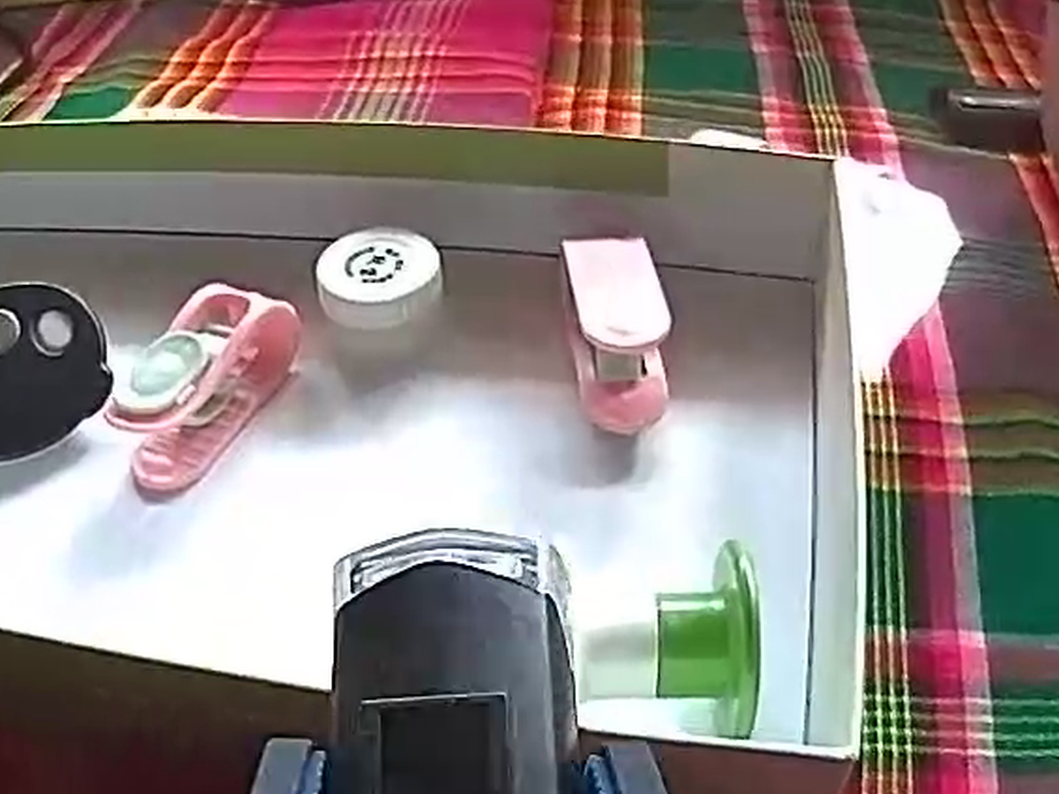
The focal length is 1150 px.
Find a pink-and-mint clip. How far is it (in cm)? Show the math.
Position in the image: (207, 377)
Opposite edges: (151, 341), (247, 426)
Apparent size = √((247 − 151)² + (426 − 341)²) = 128 px
Physical size ≈ 2.7 cm
Distance from the camera = focal length × physical size ÷ apparent size = 1150 × 2.7 ÷ 128 = 24.3 cm
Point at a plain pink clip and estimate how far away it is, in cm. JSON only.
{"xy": [613, 283], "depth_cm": 22.7}
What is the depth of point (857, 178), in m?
0.293
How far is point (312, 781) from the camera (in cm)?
11.0
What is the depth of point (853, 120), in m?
0.316
